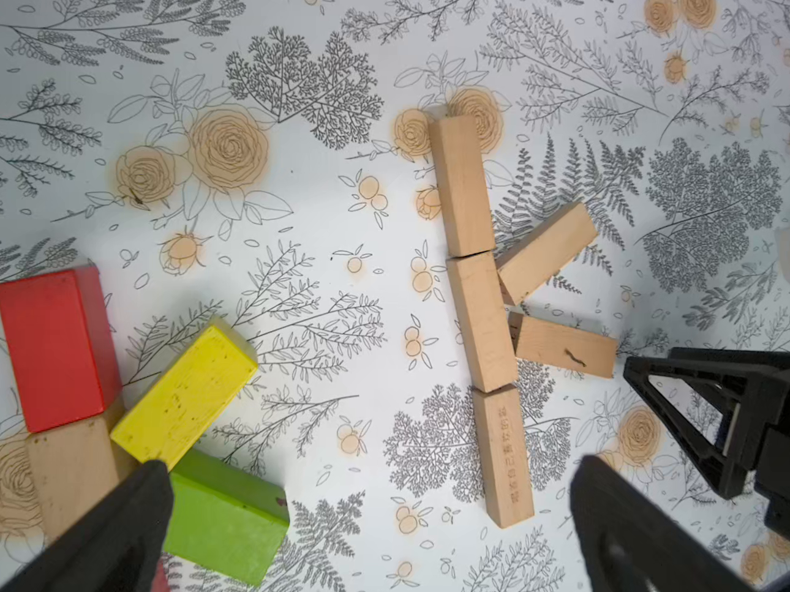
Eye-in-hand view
1. Which ways, and how much each, should the gripper shift so its fingertips land on the green block at (x=230, y=517)?
Relative to the jaws and in their own frame, the green block at (x=230, y=517) is 60 mm to the left, 98 mm down and 51 mm forward.
2. How far forward is the tan block at (x=540, y=254), measured from the fingertips along where the gripper points?
The forward offset of the tan block at (x=540, y=254) from the gripper's fingertips along the gripper's pointing direction is 161 mm.
3. What's the fingertip-to-target distance if the target is the slanted block at (x=50, y=305)?
The gap from the gripper tips to the slanted block at (x=50, y=305) is around 148 mm.
4. Tell me whether the jaws would still fall short of the yellow block at (x=160, y=428) once pushed 39 mm along their axis. Return a boolean.
true
5. State whether the tan block at (x=540, y=254) appears left or right of the gripper.
Relative to the end effector, the tan block at (x=540, y=254) falls on the right.
6. does the gripper need to shift right to line up with the yellow block at (x=160, y=428)
Return a boolean.
false
